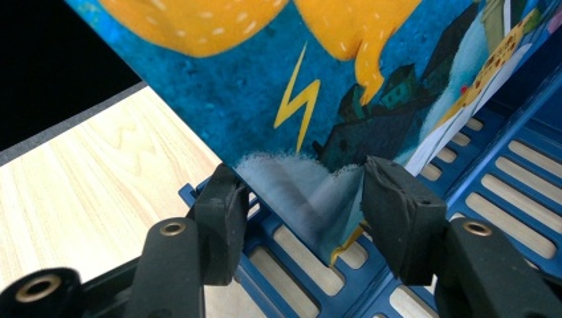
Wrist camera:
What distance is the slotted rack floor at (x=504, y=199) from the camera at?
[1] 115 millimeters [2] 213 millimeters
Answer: [2] 213 millimeters
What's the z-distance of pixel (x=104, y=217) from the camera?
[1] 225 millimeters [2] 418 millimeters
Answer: [1] 225 millimeters
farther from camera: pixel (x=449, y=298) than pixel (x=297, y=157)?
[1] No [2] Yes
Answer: [1] No
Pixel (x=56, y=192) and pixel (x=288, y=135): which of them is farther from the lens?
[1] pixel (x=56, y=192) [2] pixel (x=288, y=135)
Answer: [1] pixel (x=56, y=192)
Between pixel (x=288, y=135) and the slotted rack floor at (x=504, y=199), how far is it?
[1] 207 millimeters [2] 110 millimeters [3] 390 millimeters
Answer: [1] 207 millimeters
